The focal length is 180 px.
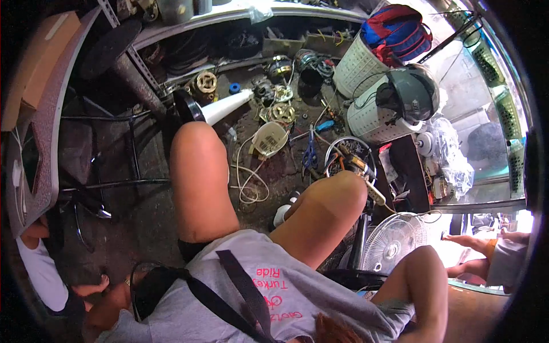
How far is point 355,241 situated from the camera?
666mm

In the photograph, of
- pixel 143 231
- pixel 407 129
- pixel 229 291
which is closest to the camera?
pixel 229 291

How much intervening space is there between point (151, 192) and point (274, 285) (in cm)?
75.5

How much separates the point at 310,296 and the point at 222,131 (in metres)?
0.76

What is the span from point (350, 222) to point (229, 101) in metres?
0.63

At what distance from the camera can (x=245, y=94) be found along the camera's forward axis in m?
0.74

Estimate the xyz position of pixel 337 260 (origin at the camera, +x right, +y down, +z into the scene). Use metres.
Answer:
(0.341, 0.433, 0.738)

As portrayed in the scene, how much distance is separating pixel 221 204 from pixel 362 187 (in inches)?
12.69

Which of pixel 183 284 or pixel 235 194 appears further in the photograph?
pixel 235 194

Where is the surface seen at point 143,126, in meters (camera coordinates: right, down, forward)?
(-0.631, -0.232, 0.713)

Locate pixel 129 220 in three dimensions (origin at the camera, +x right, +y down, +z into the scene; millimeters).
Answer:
(-743, 259, 704)

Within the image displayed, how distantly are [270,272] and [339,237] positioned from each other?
23.4 centimetres

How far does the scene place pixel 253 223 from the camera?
30.22 inches

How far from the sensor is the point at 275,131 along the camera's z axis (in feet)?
2.62

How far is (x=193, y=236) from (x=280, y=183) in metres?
0.50

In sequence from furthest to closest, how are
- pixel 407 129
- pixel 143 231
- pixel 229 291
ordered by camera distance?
pixel 143 231, pixel 407 129, pixel 229 291

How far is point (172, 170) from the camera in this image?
1.081 feet

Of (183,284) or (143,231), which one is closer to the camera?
(183,284)

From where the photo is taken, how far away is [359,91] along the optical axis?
0.80 m

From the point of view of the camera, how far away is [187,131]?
0.974 feet

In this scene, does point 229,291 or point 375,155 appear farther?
point 375,155

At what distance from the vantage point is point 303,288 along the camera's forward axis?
0.22 metres

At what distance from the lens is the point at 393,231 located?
707mm
